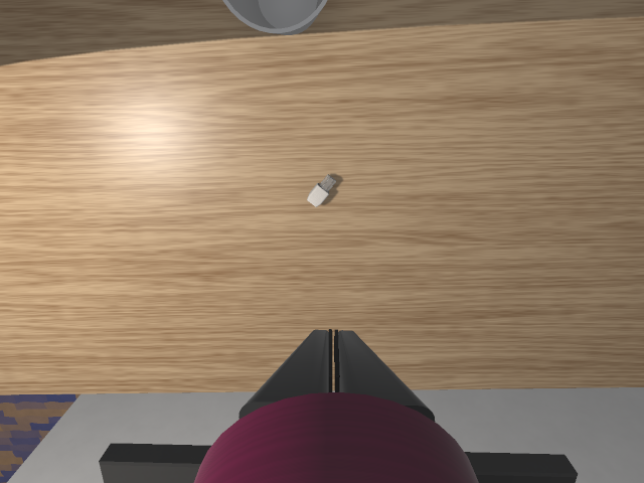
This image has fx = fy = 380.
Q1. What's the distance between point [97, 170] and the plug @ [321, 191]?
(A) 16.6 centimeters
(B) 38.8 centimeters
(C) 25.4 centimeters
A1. C

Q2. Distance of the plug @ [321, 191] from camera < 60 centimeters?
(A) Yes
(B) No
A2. A

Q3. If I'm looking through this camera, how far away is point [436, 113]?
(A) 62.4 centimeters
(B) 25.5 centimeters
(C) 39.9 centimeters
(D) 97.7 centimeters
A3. C

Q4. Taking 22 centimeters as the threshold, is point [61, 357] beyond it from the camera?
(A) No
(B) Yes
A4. B

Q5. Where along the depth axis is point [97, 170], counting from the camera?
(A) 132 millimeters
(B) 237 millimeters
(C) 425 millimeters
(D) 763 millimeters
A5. C

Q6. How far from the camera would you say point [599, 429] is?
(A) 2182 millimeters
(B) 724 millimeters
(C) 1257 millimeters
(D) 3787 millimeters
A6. B

